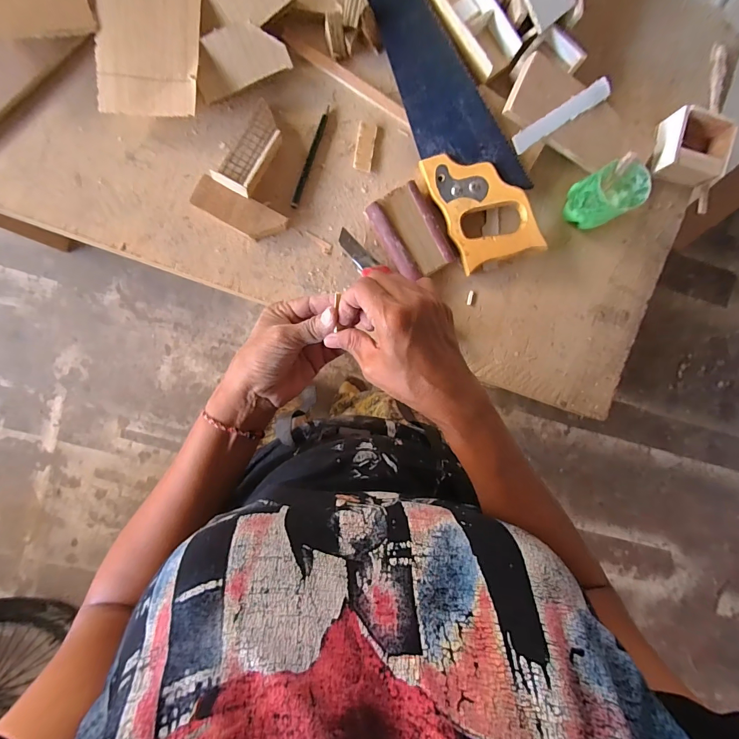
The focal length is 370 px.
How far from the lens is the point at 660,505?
145.1 cm

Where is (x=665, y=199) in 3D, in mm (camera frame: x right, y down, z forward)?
(393, -225, 496)

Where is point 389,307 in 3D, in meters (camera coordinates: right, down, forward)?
(0.013, -0.041, 0.244)

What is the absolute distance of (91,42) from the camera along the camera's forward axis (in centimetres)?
37.6

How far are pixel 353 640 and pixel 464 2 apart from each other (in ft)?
1.967

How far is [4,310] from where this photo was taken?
1.111 metres

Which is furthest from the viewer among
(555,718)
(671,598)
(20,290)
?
(671,598)

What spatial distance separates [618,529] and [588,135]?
1.483m

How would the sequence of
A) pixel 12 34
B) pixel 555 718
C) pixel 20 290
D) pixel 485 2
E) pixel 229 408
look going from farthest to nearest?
pixel 20 290
pixel 485 2
pixel 12 34
pixel 229 408
pixel 555 718

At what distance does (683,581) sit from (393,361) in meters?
1.891

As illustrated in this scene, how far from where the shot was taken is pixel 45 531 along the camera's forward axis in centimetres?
116.7

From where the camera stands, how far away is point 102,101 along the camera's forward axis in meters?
0.380

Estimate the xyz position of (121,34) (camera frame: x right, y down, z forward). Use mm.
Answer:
(-248, -336, 375)

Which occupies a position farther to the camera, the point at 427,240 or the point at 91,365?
the point at 91,365

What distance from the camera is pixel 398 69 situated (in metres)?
0.433

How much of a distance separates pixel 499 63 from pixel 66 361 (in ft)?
4.346

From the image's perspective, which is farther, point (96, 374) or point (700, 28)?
point (96, 374)

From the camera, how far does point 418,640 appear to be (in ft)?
0.539

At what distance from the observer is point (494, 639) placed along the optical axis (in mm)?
166

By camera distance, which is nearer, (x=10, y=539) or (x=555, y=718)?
(x=555, y=718)

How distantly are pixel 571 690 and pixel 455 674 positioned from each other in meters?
0.046

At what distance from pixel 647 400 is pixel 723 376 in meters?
0.466

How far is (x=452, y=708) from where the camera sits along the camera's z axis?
0.479 feet
